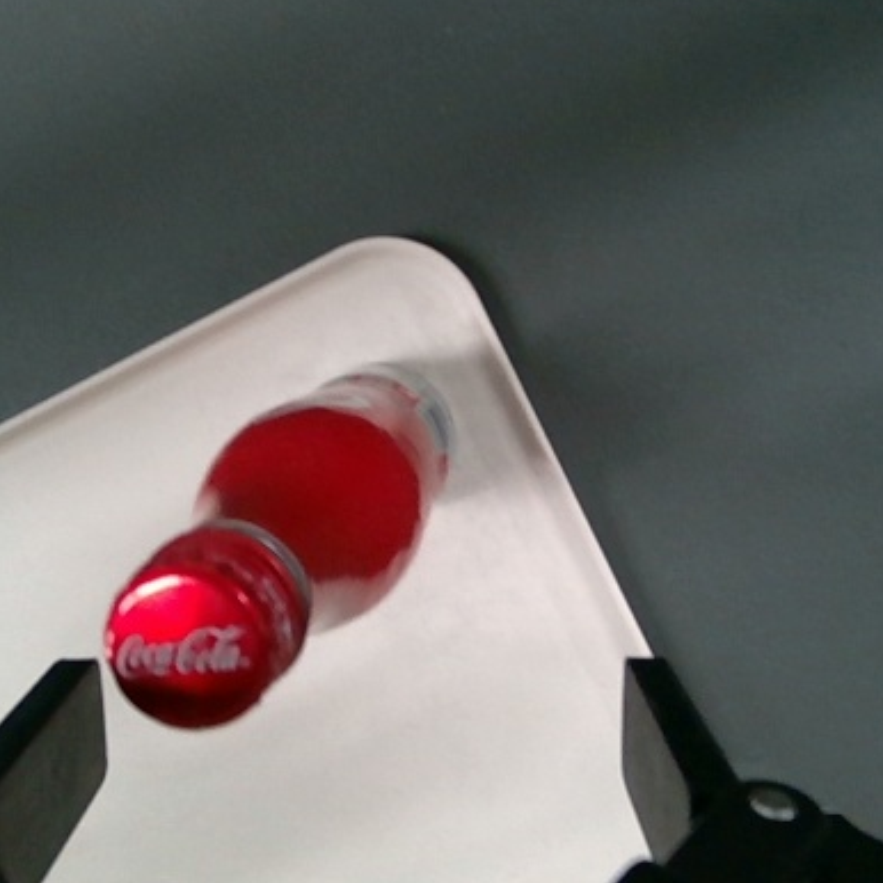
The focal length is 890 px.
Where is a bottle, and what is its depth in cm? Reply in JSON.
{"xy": [314, 499], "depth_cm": 17.4}
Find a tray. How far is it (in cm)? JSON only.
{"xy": [426, 774], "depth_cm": 31.3}
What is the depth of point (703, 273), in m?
0.290
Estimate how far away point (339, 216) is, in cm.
29.8
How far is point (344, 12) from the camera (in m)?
0.291
